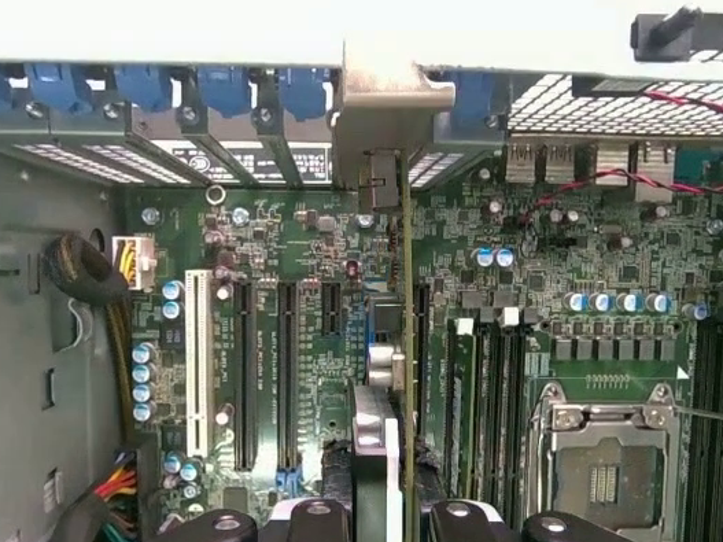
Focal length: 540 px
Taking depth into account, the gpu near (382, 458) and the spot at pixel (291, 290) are 135 millimeters apart.
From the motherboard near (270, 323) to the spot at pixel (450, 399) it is 94 millimeters.
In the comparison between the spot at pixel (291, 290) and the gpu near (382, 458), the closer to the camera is the gpu near (382, 458).
